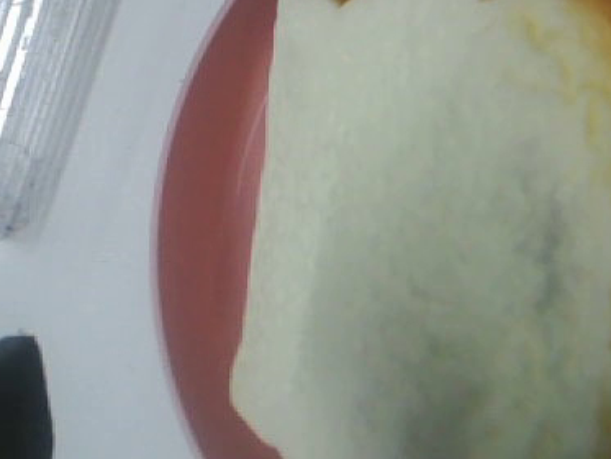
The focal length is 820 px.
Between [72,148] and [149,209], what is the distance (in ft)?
0.153

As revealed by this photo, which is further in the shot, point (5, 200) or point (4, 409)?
point (5, 200)

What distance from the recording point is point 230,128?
250mm

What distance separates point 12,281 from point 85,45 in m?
0.098

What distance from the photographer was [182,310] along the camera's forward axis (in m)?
0.256

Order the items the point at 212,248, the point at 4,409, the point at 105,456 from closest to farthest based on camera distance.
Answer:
the point at 4,409 → the point at 212,248 → the point at 105,456

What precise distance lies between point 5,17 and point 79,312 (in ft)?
0.373

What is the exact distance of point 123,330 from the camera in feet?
0.972

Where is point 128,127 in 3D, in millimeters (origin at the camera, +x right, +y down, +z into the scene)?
(-64, -37, 300)

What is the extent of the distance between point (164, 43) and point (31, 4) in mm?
59

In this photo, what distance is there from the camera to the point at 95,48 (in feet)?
1.012

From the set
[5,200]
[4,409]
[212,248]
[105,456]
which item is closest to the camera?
[4,409]

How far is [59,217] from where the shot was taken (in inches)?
12.52

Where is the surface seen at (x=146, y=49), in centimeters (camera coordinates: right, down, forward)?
(-5.7, -6.5, 29.5)

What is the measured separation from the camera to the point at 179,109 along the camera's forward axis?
25.2cm

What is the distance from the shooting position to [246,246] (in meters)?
0.247

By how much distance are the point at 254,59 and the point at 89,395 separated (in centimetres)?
14.0

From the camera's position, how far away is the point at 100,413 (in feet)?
0.985

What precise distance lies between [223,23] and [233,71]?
0.050ft

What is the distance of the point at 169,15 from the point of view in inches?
11.37

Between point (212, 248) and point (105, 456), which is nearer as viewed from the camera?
point (212, 248)

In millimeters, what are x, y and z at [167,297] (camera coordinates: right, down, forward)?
(-42, 21, 256)
